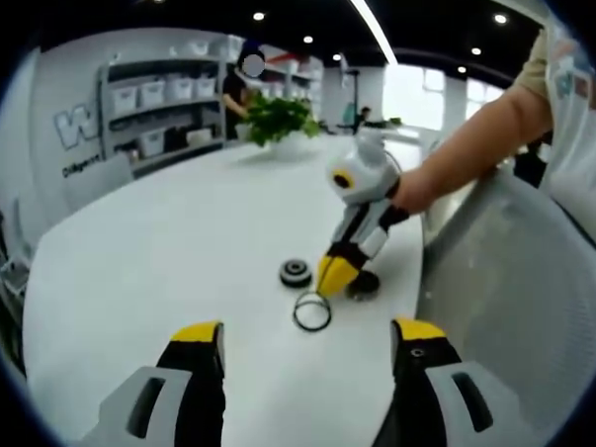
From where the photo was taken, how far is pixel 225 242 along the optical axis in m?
0.357

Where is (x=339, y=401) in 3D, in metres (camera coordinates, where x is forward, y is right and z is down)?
(0.137, 0.037, 0.161)

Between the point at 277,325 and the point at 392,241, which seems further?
the point at 392,241

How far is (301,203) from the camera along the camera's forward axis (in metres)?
0.491

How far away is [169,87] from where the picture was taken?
1484 millimetres

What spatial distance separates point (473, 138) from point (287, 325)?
35.5cm

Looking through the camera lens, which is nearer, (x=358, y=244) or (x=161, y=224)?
(x=358, y=244)

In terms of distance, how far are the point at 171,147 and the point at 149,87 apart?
77.2 cm

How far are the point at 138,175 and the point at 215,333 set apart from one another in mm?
2658

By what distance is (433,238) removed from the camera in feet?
1.079

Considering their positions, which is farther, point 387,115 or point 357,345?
point 387,115

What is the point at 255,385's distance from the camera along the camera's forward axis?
0.503ft

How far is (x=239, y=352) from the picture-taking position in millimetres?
184

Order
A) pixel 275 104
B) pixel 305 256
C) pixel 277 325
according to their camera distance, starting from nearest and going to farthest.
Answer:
pixel 277 325 < pixel 305 256 < pixel 275 104

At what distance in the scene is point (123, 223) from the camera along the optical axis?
43.7 centimetres

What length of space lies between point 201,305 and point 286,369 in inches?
5.39

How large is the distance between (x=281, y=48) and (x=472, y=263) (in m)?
4.472

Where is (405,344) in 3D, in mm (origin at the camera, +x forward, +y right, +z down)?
(75, 49, 55)

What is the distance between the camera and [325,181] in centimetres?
63.2

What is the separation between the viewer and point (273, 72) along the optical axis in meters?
2.720

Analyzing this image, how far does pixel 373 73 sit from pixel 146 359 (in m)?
5.576

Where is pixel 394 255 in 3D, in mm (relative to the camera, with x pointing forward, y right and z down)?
(315, 158, 52)

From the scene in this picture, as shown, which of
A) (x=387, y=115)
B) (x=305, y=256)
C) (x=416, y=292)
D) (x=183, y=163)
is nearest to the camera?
(x=416, y=292)
